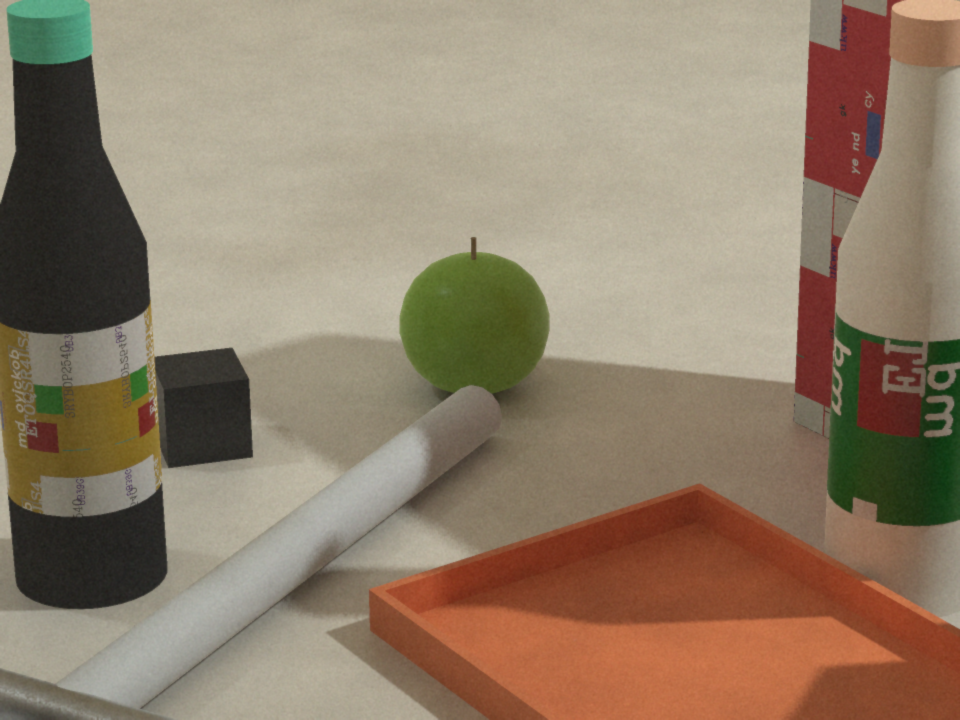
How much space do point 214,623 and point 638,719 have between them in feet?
0.528

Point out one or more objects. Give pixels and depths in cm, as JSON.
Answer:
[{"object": "block", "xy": [203, 407], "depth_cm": 110.8}]

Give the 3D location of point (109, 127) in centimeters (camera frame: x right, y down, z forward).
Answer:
(-22.5, -14.1, 156.3)

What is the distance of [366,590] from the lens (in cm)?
100.9

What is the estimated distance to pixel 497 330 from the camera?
1.148 m

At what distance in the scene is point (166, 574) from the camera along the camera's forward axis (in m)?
1.023

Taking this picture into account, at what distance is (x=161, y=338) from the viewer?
1251mm

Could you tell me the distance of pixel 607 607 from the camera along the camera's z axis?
98.8 cm

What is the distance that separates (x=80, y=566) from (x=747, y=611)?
0.256 metres

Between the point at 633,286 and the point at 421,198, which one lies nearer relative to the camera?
the point at 633,286

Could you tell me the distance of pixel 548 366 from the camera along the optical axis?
1214 mm

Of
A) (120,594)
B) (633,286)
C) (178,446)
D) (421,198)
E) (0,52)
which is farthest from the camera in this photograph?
(0,52)

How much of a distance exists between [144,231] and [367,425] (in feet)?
0.948

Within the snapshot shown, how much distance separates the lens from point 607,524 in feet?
3.367

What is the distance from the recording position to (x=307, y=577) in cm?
100.7

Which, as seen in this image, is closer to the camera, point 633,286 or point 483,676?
point 483,676

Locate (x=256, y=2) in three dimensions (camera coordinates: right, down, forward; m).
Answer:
(-0.159, -0.254, 1.829)

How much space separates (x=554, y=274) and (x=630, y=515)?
1.028 feet
